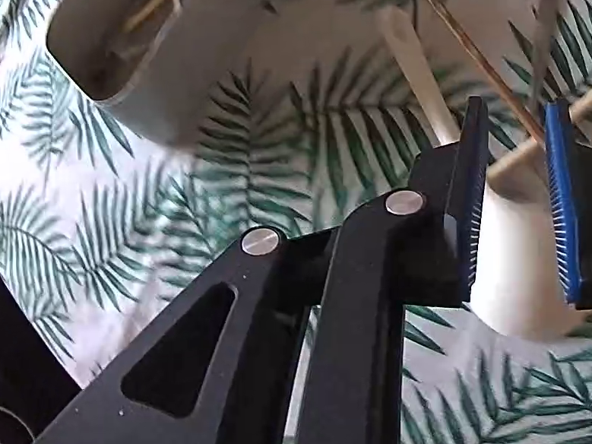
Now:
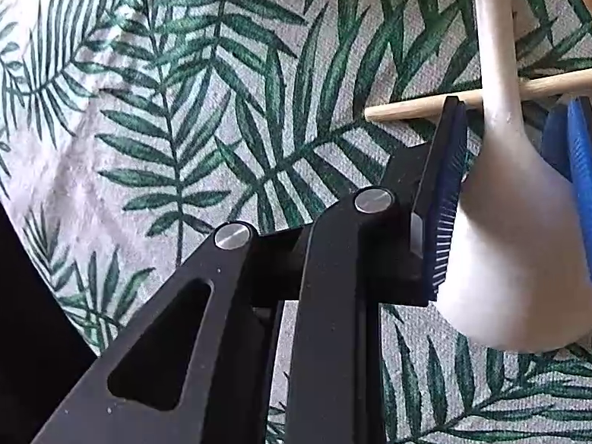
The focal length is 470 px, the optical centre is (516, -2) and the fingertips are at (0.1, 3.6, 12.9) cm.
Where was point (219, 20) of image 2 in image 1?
[247, 204]
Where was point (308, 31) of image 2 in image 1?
[314, 203]
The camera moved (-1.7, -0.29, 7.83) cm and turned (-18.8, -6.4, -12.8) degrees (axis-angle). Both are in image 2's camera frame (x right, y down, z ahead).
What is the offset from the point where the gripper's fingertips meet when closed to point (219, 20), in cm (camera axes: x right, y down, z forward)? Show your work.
Match in image 1: (247, 204)
Lens distortion: too large to triangulate
Estimated depth ~ 13.9 cm
Right of the camera ~ -10.3 cm
Down from the camera ~ 0.8 cm
Offset = (right, down, depth) - fingertips = (-10.3, 0.8, 13.9) - (0.1, 3.6, 12.9) = (-10.4, -2.8, 1.0) cm
Between the fingers? no
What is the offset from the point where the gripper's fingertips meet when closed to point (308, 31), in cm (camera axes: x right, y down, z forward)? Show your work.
Match in image 1: (314, 203)
Lens distortion: too large to triangulate
Estimated depth ~ 13.8 cm
Right of the camera ~ -6.6 cm
Down from the camera ~ 1.0 cm
Offset = (right, down, depth) - fingertips = (-6.6, 1.0, 13.8) - (0.1, 3.6, 12.9) = (-6.7, -2.6, 0.9) cm
Between the fingers? no
